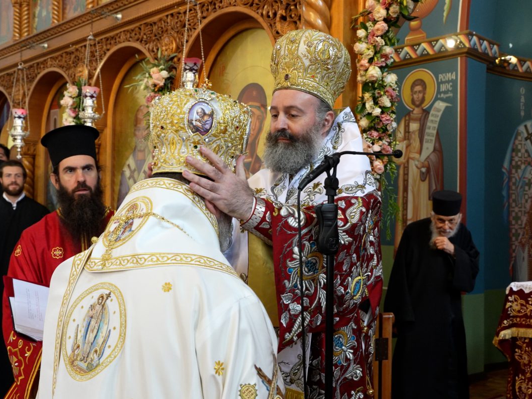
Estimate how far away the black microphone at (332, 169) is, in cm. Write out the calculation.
Edges: (297, 194), (402, 152)
Real size across the line of sight ≈ 35.7 cm
Apparent size = √((402 - 297)² + (194 - 152)²) = 113 px
Focal length ≈ 660 px
Distance from the camera = focal length × real size / apparent size = 660 × 35.7 / 113 = 208.5 cm
